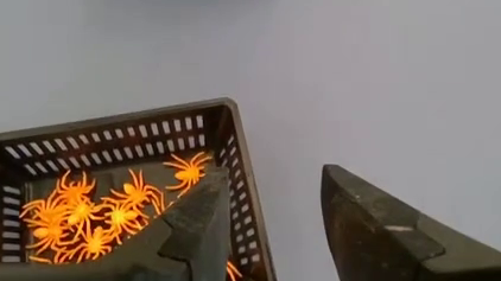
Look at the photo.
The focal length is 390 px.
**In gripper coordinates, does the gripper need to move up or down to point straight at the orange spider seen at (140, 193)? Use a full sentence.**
For pointing at the orange spider seen at (140, 193), the required vertical shift in the gripper's own frame is down.

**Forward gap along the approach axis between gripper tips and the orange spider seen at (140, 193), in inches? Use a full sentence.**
In the gripper's forward direction, the gap from the tips to the orange spider seen at (140, 193) measures 4.7 in.

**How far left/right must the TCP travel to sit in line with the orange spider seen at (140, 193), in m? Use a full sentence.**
The horizontal offset in the image from the tool tip to the orange spider seen at (140, 193) is 0.072 m to the left.

